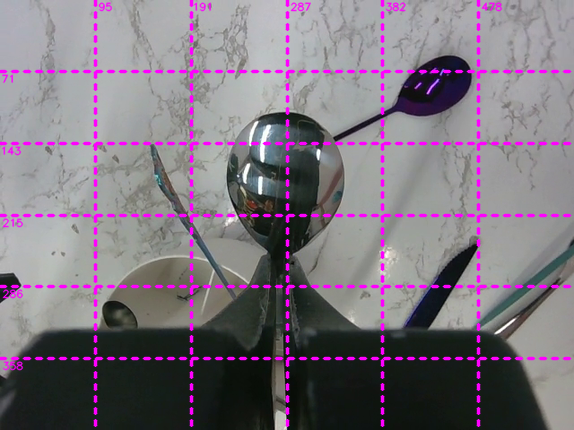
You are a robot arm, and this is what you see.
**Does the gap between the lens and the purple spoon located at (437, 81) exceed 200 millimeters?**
Yes

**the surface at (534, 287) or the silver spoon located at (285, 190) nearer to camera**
The silver spoon located at (285, 190)

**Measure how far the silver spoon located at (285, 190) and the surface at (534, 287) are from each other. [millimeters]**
Around 270 millimeters

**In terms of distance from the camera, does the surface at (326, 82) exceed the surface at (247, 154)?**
Yes

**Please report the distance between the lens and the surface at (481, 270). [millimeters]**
Around 293 millimeters

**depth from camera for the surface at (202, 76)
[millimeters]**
Around 319 millimeters

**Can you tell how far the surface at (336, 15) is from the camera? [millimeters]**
Around 290 millimeters

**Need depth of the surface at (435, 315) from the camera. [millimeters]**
Around 302 millimeters

